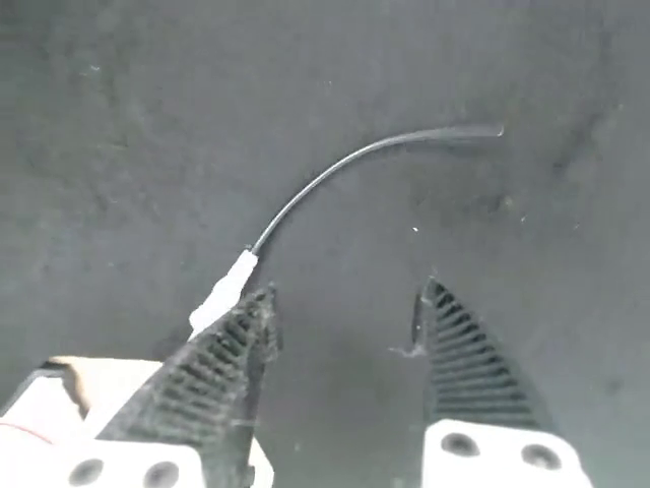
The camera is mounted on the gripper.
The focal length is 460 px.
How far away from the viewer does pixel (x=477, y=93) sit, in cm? Close to 20.4 cm.
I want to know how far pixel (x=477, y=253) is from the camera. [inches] Pixel (x=477, y=253) sits about 8.9 in away.
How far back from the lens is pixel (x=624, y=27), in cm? It's roughly 20.6 cm from the lens.
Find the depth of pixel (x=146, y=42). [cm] It's 17.9 cm away.
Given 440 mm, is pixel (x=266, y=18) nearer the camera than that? yes
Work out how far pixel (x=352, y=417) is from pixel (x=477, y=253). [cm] ~10.6 cm
